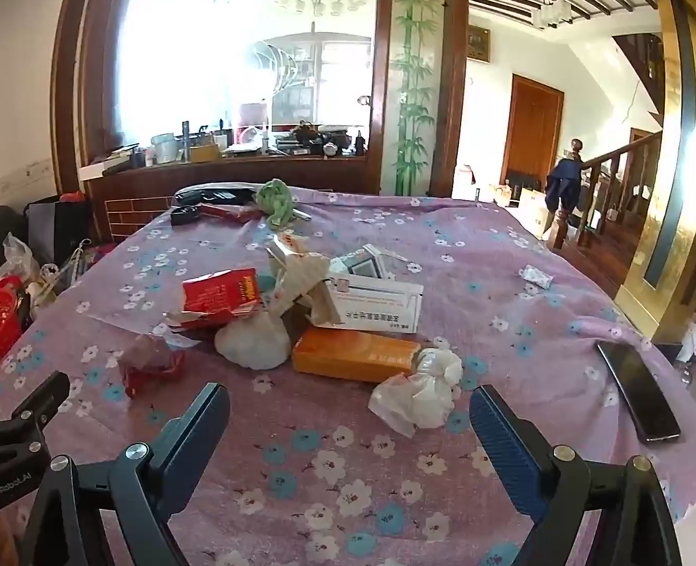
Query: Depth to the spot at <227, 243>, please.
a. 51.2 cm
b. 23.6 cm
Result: a
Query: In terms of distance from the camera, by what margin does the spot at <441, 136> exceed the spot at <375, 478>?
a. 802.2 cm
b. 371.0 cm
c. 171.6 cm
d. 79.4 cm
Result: d
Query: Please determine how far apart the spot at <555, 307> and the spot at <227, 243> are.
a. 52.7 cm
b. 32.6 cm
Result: a
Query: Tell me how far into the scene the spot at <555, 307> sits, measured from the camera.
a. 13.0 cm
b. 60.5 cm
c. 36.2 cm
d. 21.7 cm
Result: c
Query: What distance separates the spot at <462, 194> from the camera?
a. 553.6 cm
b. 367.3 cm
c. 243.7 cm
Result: b
